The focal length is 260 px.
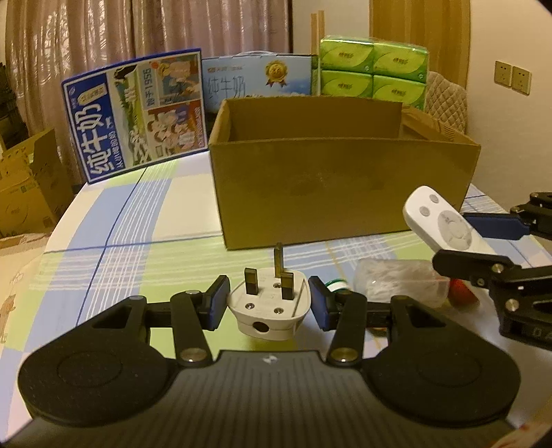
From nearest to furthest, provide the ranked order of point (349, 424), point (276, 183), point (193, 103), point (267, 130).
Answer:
point (349, 424) → point (276, 183) → point (267, 130) → point (193, 103)

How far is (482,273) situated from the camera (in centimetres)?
10.3

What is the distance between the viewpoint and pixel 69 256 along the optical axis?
27.8cm

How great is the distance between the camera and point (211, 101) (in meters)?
0.536

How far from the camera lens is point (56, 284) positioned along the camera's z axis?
236mm

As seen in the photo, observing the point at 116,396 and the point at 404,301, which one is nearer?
the point at 116,396

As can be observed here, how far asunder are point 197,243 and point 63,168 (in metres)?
1.103

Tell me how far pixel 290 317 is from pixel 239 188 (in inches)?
5.92

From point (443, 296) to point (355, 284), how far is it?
0.291ft

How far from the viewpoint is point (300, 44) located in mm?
1095

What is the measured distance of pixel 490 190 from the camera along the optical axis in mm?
711

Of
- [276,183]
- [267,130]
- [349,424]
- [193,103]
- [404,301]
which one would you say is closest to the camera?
[349,424]

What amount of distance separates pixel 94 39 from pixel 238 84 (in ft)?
4.074

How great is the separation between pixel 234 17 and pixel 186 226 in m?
1.313

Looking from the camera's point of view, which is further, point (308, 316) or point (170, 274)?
point (170, 274)

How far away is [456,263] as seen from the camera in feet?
0.393

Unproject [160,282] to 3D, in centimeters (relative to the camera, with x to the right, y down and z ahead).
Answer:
(-11.7, 6.8, 25.3)

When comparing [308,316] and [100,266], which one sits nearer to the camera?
[308,316]

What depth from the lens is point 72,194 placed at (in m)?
0.998

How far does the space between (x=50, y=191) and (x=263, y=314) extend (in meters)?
1.139

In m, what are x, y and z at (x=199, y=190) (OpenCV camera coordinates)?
(-0.112, -0.045, 0.403)

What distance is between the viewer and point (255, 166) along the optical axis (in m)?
0.230

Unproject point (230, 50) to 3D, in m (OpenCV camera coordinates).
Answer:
(-0.212, -0.918, 1.174)
